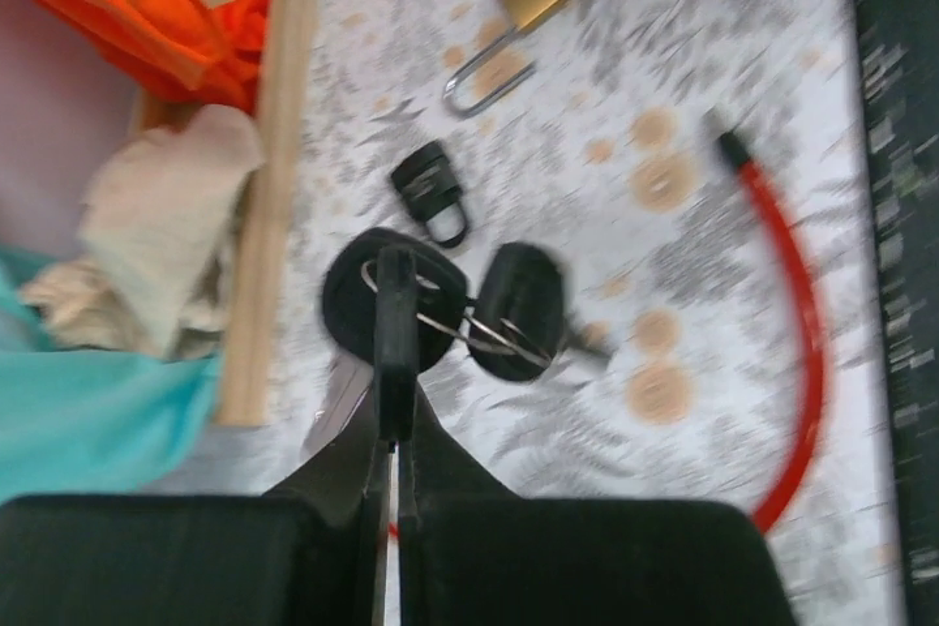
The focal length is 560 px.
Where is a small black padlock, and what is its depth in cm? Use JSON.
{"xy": [424, 179], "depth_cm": 46.5}
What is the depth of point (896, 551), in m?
0.29
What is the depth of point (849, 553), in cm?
30.3
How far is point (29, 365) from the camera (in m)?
0.43
